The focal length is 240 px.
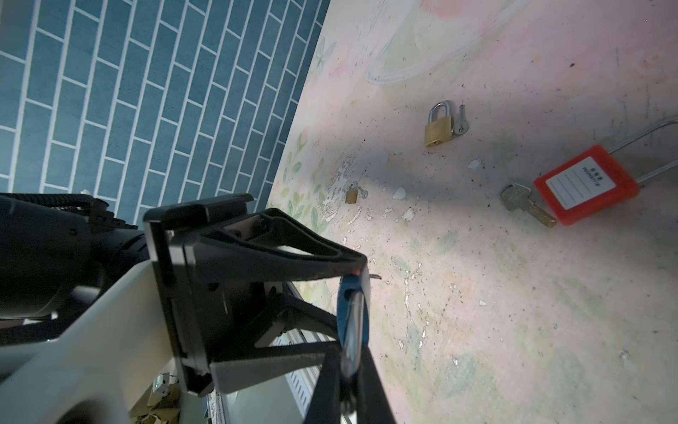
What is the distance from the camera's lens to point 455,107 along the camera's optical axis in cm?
29.4

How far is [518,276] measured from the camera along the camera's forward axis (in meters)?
0.21

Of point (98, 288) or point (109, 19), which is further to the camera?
point (109, 19)

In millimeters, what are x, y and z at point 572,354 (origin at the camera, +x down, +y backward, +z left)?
(93, -179, -172)

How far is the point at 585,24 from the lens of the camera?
8.34 inches

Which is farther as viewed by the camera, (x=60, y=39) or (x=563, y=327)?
(x=60, y=39)

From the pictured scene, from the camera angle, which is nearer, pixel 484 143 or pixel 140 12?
pixel 484 143

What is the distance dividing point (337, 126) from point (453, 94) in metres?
0.26

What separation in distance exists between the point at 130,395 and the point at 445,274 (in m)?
0.26

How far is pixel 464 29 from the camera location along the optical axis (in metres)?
0.31

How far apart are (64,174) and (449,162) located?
0.79 metres

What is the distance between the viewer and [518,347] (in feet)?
0.67

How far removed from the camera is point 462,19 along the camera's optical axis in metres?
0.31

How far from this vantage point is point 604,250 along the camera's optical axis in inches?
6.99

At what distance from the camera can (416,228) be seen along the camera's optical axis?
305 millimetres

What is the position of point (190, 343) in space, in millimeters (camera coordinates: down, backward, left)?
(58, -122, 79)

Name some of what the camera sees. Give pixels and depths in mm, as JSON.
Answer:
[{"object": "smaller brass padlock", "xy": [351, 193], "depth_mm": 405}, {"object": "key", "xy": [524, 205], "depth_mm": 221}, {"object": "red padlock", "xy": [587, 183], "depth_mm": 178}]

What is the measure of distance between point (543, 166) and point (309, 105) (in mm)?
547
